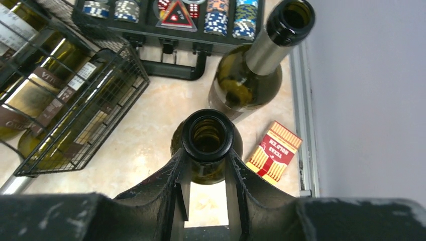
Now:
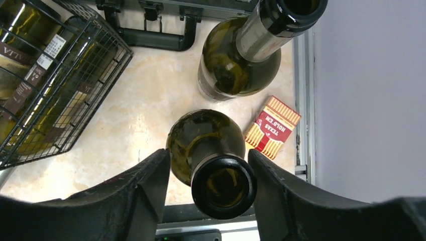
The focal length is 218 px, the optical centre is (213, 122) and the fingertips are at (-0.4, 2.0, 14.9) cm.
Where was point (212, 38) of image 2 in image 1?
[224, 62]
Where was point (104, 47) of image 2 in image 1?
[128, 72]
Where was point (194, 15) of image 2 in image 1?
[205, 50]
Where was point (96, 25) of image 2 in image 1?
[125, 53]
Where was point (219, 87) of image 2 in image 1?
[230, 101]
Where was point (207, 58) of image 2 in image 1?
[220, 78]
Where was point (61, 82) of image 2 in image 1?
[91, 98]
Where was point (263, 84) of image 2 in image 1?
[268, 97]
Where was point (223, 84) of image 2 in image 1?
[232, 98]
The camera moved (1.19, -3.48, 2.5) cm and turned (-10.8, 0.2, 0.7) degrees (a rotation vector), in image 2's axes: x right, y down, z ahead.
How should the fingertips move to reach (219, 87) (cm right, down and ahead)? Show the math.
Match in image 1: (230, 101)
Lens distortion: small
Corrected for the turn = (230, 101) rotated by (10.8, -0.2, -0.7) degrees = (229, 58)
Parallax in y = 58 - 87 = -29 px
Pixels from centre = 58 - 122 = -64 px
Depth = (focal length * move down - pixels from centre * move ahead) / parallax = (218 * (-3.48) - (-64) * 2.5) / (-29) = (-758.64 - (-160)) / (-29) = -598.64 / (-29) = 20.6 cm
Right of the camera = (x - centre x) * depth / focal length = (219 - 213) * 20.6 / 218 = 0.6 cm
Down from the camera = (y - centre y) * depth / focal length = (87 - 122) * 20.6 / 218 = -3.3 cm
From the fingertips = (right, down, depth) - fingertips = (0.6, -3.3, 20.6) - (-0.4, 2.0, 14.9) = (1.0, -5.3, 5.7) cm
Between the fingers? no
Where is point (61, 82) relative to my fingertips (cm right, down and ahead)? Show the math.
Match in image 1: (91, 98)
Lens distortion: small
Corrected for the turn = (91, 98) rotated by (10.8, -0.2, -0.7) degrees = (85, 57)
Parallax in y = 57 - 82 = -25 px
Pixels from centre = 57 - 122 = -65 px
Depth = (focal length * move down - pixels from centre * move ahead) / parallax = (218 * (-3.48) - (-65) * 2.5) / (-25) = (-758.64 - (-162.5)) / (-25) = -596.14 / (-25) = 23.8 cm
Right of the camera ~ -16.8 cm
Down from the camera ~ -4.4 cm
From the fingertips = (right, down, depth) - fingertips = (-16.8, -4.4, 23.8) - (-0.4, 2.0, 14.9) = (-16.4, -6.4, 8.9) cm
Between the fingers? no
